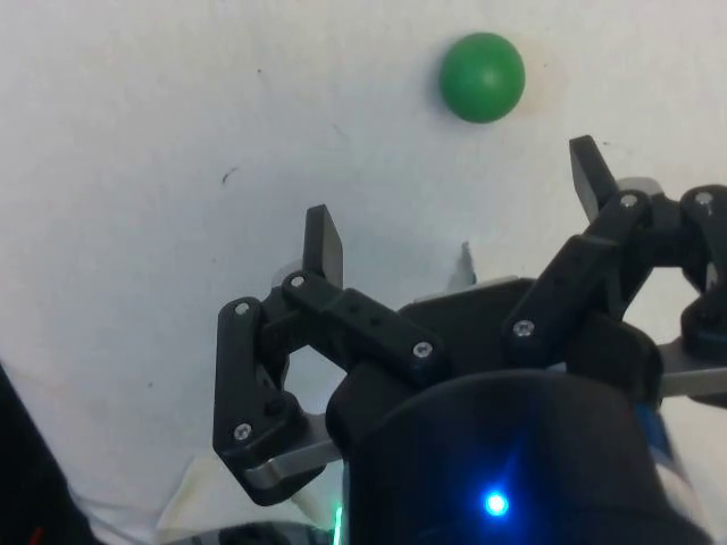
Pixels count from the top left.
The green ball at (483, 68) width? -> 4.2 centimetres
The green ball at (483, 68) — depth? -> 33.9 centimetres
